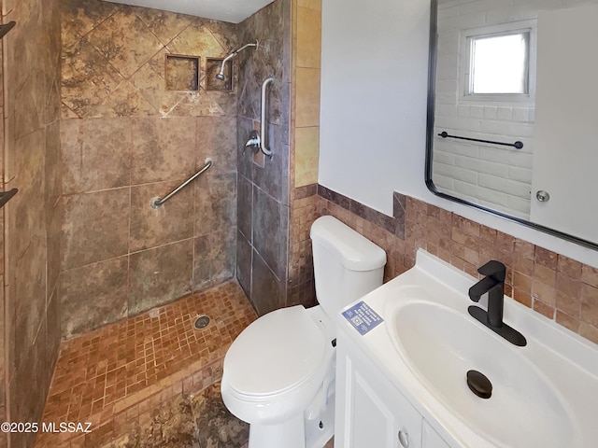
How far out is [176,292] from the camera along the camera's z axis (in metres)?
2.44

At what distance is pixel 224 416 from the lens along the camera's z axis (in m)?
1.71

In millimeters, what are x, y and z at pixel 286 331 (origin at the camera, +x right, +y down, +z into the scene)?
(-58, 500, 1515)

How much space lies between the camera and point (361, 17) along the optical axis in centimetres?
137

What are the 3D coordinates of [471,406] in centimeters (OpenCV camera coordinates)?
(44, 46, 83)

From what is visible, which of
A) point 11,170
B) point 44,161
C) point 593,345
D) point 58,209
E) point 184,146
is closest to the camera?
point 593,345

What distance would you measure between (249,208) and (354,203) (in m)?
0.98

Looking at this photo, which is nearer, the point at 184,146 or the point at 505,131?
the point at 505,131

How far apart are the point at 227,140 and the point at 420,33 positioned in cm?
159

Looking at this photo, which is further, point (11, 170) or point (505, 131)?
point (11, 170)

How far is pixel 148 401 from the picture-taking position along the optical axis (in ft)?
5.48

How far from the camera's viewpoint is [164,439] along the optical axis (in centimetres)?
159

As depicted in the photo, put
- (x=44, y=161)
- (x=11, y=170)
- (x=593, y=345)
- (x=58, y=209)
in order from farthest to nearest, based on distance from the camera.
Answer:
(x=58, y=209) > (x=44, y=161) > (x=11, y=170) > (x=593, y=345)

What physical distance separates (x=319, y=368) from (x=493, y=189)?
0.93 meters

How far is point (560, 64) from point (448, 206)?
1.52 ft

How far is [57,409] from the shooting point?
1585 millimetres

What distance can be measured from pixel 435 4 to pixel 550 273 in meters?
0.89

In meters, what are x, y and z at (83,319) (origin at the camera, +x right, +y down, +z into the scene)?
(-1.38, 0.61, 2.09)

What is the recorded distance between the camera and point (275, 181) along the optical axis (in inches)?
74.1

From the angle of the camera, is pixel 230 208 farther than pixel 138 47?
Yes

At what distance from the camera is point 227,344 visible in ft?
6.61

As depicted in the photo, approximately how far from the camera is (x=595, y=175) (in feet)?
2.45

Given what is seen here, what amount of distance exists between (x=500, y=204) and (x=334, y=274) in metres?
0.72
